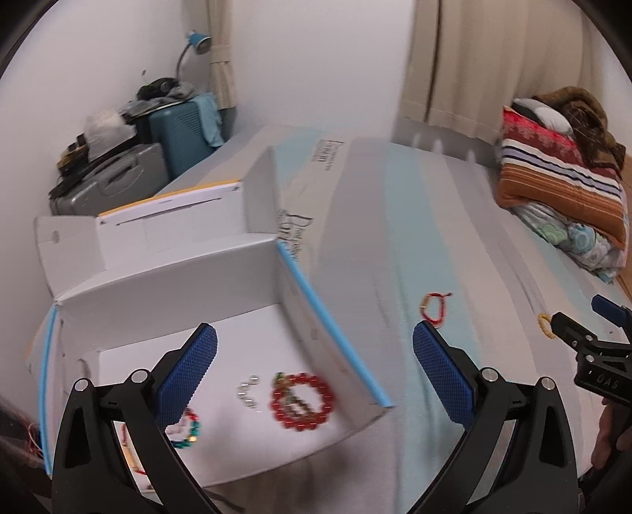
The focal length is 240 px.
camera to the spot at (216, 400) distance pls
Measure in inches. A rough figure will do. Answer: Approx. 10 inches
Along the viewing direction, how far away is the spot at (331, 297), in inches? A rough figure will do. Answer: Approx. 15 inches
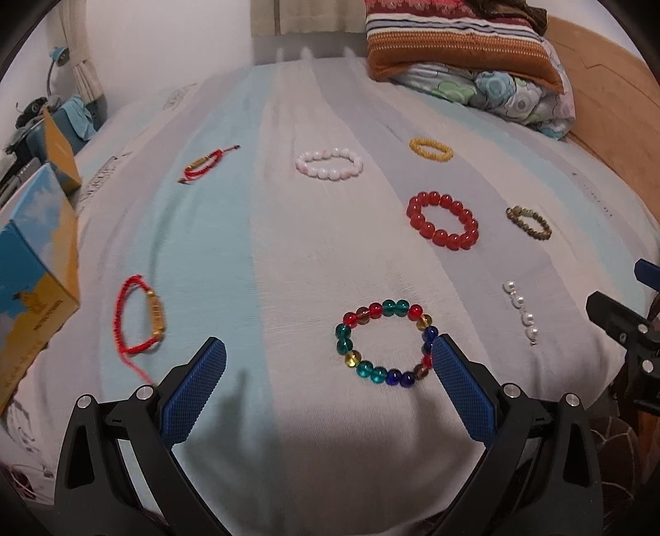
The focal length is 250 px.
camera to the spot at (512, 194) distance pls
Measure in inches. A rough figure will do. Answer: Approx. 10 inches
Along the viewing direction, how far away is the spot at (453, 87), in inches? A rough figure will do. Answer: Approx. 23 inches
